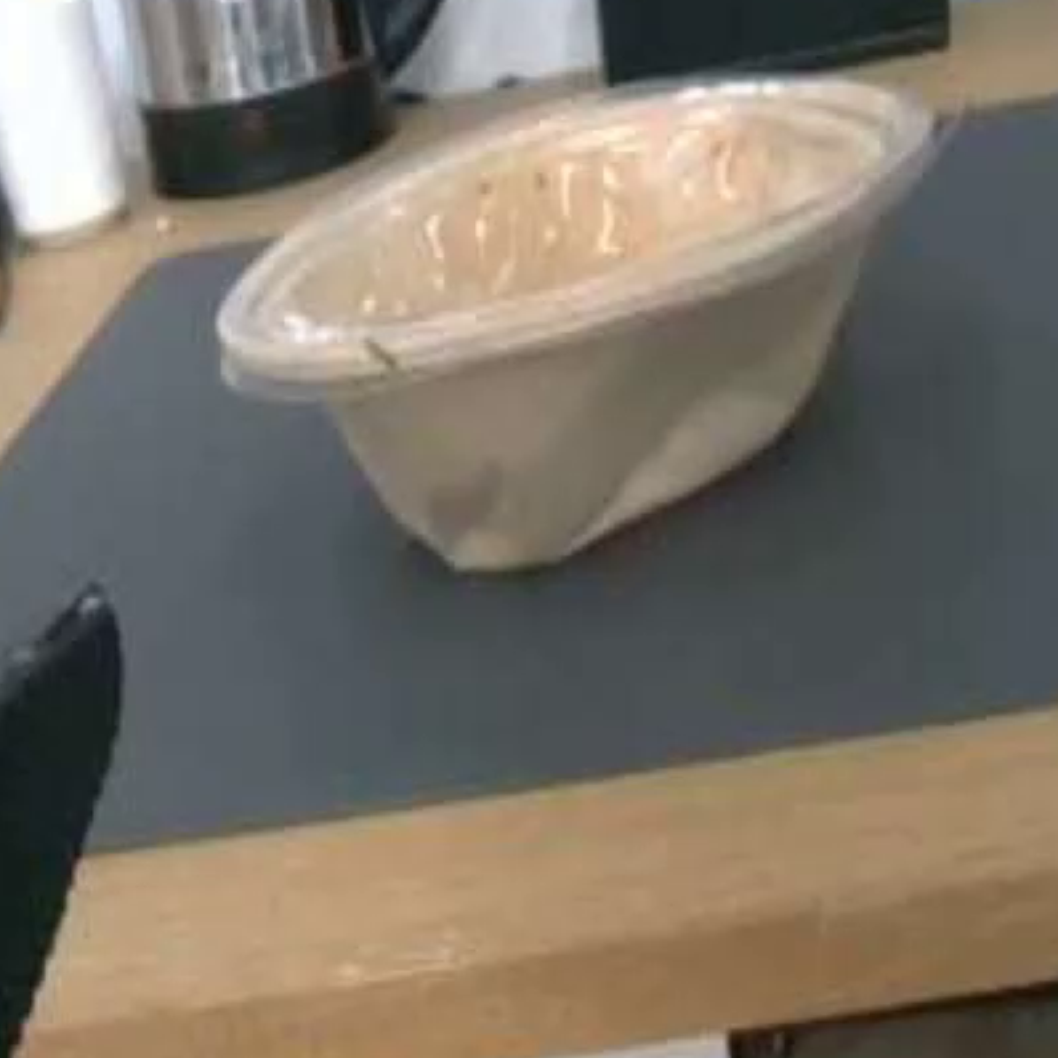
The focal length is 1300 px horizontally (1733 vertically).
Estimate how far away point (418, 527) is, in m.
0.349
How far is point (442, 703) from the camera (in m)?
0.313
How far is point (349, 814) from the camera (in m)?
0.287
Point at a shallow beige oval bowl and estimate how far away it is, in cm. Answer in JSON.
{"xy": [578, 293], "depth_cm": 29.3}
